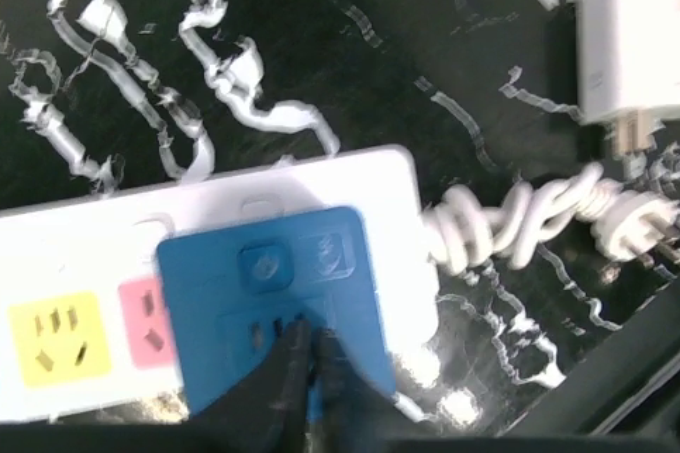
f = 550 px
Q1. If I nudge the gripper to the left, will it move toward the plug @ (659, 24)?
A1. No.

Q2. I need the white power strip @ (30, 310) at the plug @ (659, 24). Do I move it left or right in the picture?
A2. Right.

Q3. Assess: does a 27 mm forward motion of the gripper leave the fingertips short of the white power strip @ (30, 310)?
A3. Yes.

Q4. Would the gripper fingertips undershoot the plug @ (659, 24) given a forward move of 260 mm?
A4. No.

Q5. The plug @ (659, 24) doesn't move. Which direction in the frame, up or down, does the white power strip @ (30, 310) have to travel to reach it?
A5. Up.

